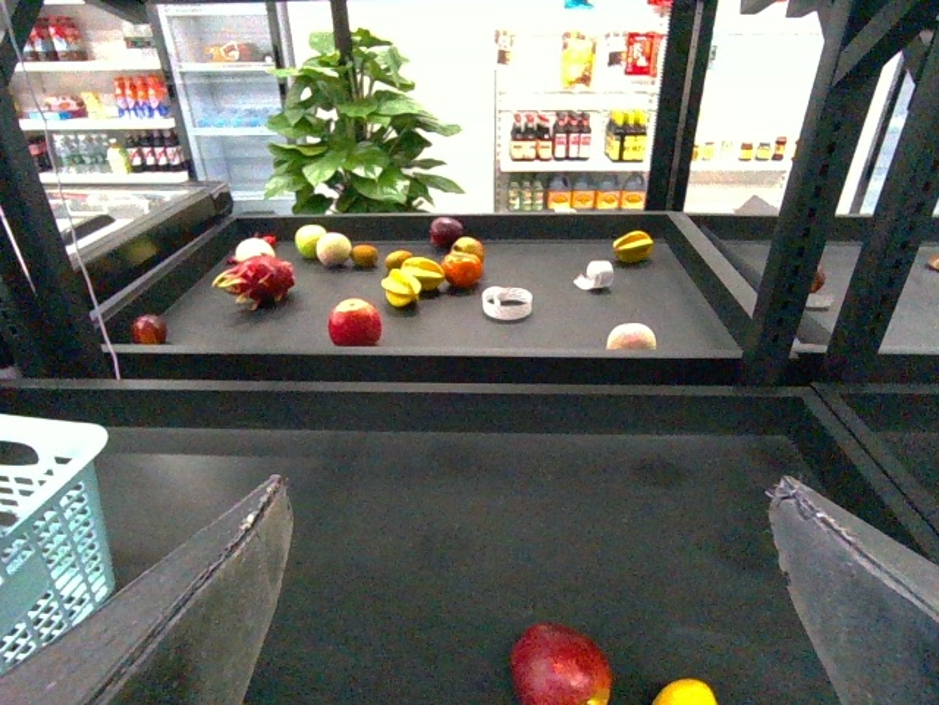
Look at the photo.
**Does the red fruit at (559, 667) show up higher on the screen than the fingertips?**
no

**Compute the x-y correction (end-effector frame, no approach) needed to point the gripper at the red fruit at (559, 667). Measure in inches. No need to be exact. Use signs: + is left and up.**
(-3, -15)

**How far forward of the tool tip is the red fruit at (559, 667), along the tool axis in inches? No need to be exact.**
8

